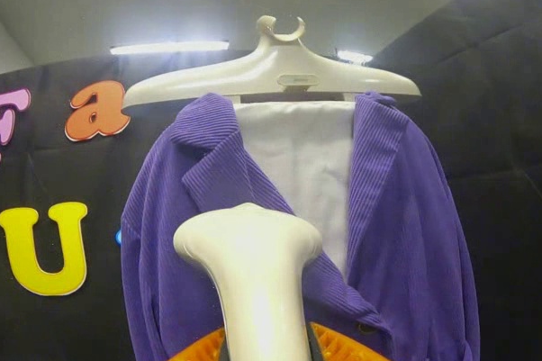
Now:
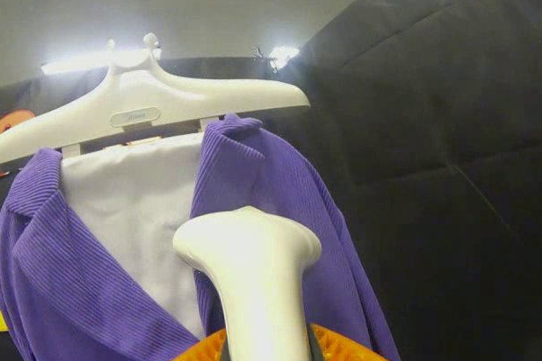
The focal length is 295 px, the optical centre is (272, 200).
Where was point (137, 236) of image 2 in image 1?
[297, 176]
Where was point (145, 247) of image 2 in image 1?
[303, 186]
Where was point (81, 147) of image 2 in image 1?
[241, 98]
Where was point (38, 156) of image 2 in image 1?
[206, 98]
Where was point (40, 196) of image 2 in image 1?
[222, 131]
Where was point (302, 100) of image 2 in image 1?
[416, 90]
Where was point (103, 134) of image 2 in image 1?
[263, 91]
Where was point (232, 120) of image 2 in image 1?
[376, 95]
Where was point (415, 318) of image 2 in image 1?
hidden
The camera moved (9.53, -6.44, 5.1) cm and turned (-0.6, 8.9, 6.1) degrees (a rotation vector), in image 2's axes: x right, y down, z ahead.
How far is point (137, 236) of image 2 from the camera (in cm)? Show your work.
Same point in image 1: (297, 176)
Lens distortion: too large to triangulate
Depth ≈ 23.4 cm
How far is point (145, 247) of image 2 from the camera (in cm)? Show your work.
Same point in image 1: (303, 186)
Lens distortion: too large to triangulate
Depth ≈ 23.3 cm
